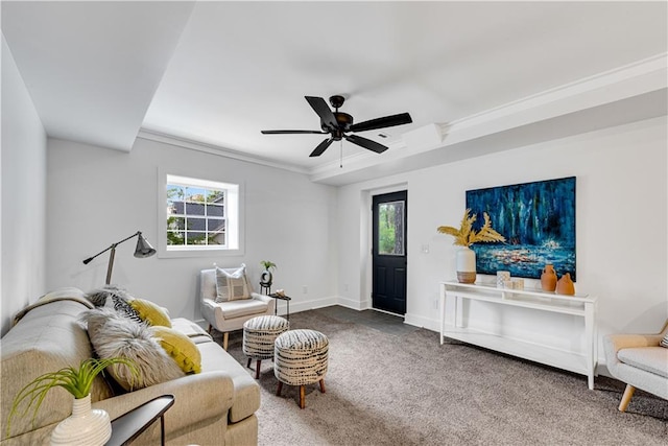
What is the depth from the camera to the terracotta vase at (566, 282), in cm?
276.8
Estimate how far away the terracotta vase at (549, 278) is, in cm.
291.2
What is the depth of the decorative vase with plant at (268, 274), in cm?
418.8
